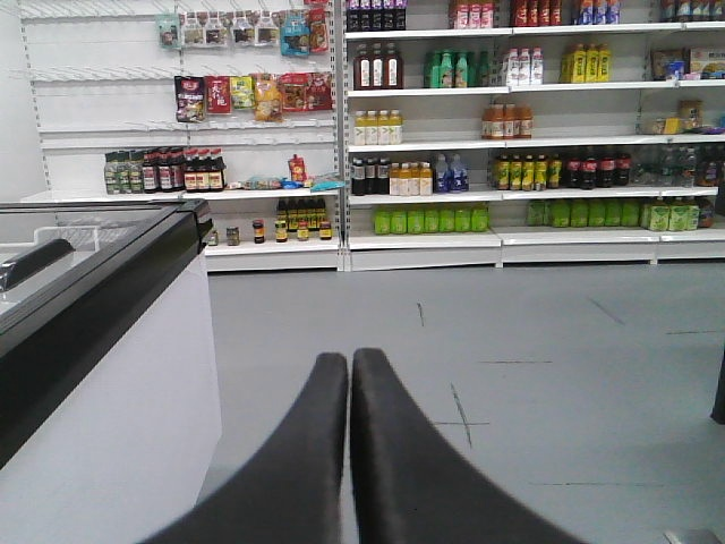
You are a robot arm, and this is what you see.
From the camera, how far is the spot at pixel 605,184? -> about 3.38 m
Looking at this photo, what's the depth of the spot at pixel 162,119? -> about 3.46 m
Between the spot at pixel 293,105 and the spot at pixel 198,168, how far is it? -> about 0.69 m
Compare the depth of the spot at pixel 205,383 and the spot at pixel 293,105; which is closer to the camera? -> the spot at pixel 205,383
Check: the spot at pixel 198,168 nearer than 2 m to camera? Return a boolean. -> false
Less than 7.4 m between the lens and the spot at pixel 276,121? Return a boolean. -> true
